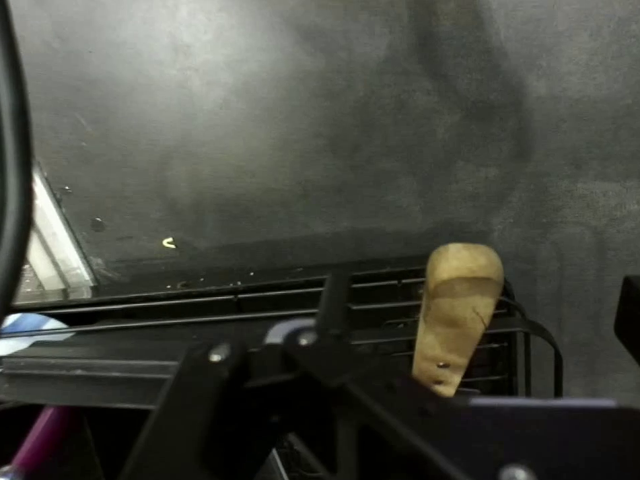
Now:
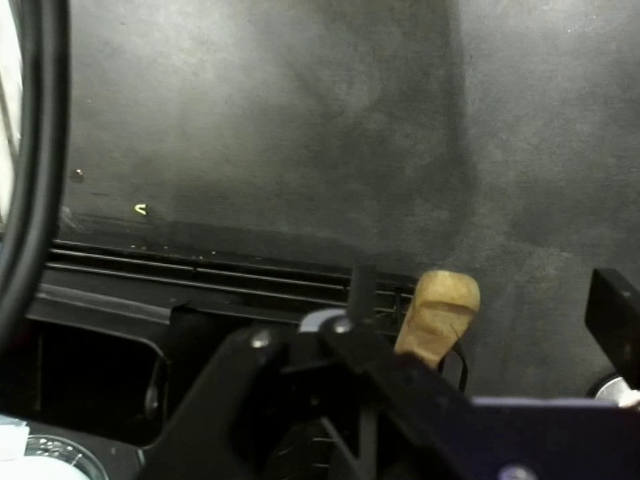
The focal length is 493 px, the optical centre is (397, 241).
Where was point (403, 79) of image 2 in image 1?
[409, 27]
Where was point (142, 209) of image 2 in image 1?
[170, 243]
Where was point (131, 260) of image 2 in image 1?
[171, 301]
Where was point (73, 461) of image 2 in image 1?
out of view
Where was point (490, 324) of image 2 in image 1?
[572, 281]
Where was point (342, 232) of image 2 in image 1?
[382, 219]
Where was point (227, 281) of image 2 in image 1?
[272, 304]
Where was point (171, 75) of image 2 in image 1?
[157, 94]
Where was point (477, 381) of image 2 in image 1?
[570, 346]
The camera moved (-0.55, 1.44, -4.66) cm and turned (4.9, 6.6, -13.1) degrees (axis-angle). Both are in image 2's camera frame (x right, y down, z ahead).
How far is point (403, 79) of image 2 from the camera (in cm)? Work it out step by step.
Match in image 1: (409, 27)
Lens distortion: small
With the camera's turn undone = (409, 27) rotated by (-4.9, -6.6, 13.1) degrees = (395, 77)
Shift in x = 395 - 403 = -8 px, too small to triangulate
Estimated depth: about 34.6 cm
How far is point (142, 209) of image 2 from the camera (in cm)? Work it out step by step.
Match in image 1: (170, 243)
Lens distortion: small
With the camera's turn undone = (170, 243) rotated by (-4.9, -6.6, 13.1) degrees = (99, 225)
Shift in x = 99 - 142 = -43 px
Pixels from centre = 99 - 397 = -298 px
Depth = (focal length * move right - pixels from centre * move ahead) / shift = (493 * (-0.55) - (-298) * (-4.66)) / (-43) = (-271.15 - 1388.68) / (-43) = -1659.83 / (-43) = 38.6 cm
